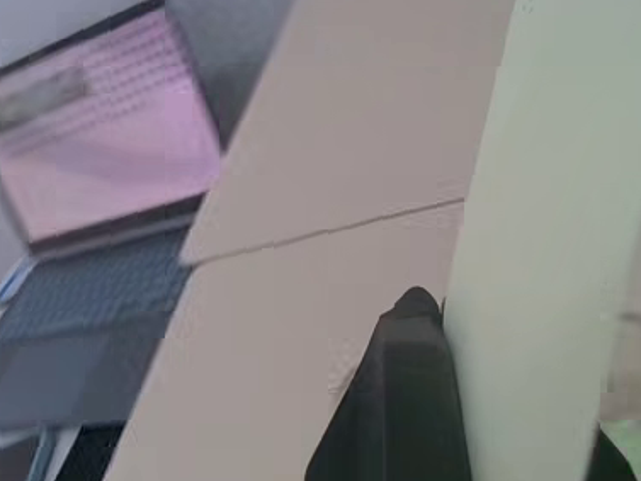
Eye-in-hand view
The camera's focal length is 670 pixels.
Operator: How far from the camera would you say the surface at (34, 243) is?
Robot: 981 mm.
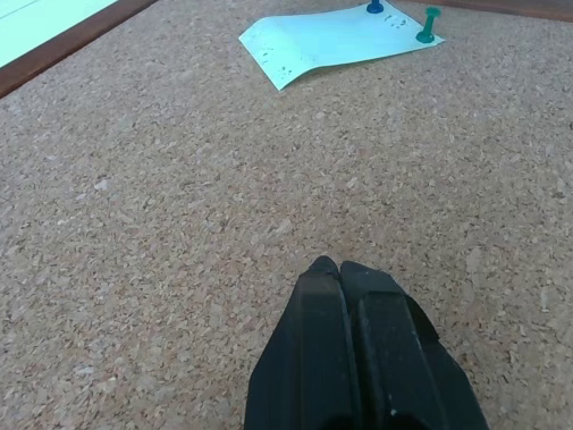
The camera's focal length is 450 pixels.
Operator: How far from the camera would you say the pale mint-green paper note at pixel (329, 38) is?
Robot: 195 mm.
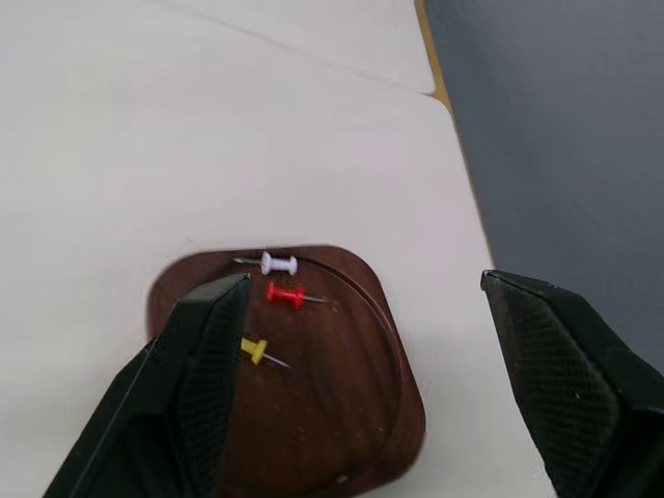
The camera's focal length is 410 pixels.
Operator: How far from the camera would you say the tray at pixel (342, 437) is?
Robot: 210 mm.
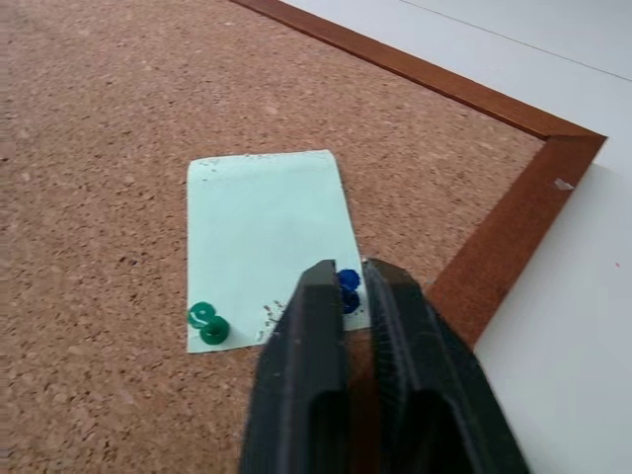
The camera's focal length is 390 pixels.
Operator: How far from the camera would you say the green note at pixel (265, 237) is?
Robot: 121 mm.
